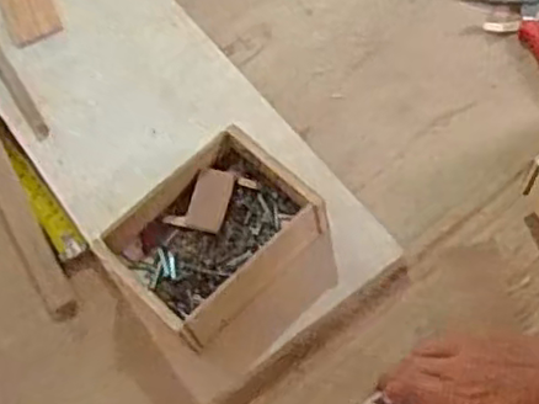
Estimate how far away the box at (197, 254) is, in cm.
62.6
